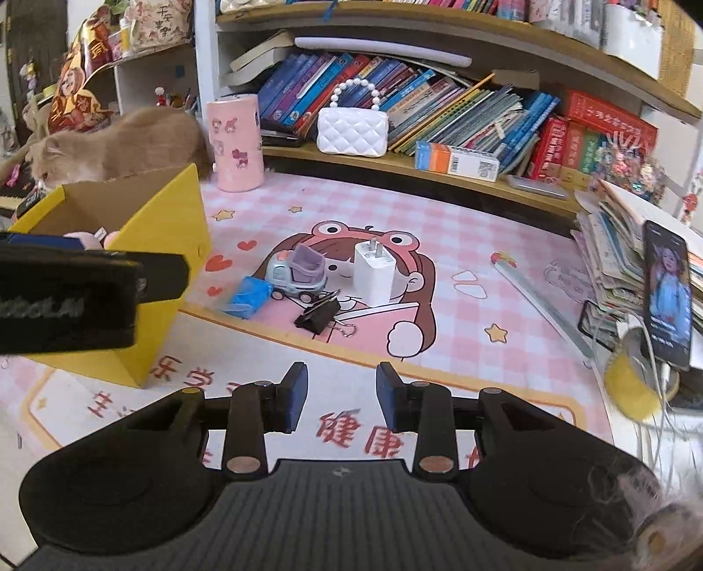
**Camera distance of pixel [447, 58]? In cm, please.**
roughly 43.1 centimeters

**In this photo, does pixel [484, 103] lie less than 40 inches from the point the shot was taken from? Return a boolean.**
true

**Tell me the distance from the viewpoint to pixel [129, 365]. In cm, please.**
roughly 22.5 centimeters

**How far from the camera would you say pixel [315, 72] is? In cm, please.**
roughly 52.9 centimeters

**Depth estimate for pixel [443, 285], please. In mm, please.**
roughly 356 millimeters

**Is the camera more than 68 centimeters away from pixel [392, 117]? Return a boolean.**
false

